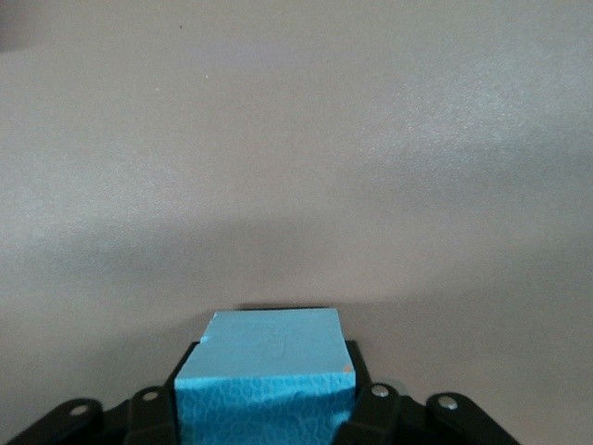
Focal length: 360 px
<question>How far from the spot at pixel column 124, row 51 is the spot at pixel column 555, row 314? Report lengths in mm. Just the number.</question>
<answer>247</answer>
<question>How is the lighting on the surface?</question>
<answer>The lighting is uneven, with soft bright patches and darker shadows on the grey surface.</answer>
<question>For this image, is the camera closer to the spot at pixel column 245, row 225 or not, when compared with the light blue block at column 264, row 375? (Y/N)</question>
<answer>N</answer>
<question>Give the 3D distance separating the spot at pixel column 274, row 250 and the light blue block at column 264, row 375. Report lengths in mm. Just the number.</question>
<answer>74</answer>
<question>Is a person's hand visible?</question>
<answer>No, none is visible.</answer>
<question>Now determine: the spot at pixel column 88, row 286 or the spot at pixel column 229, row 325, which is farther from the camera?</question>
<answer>spot at pixel column 88, row 286</answer>
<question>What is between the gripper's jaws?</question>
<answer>A blue block is between the black jaws.</answer>
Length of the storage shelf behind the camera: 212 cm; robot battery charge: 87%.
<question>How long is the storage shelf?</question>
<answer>212 cm</answer>
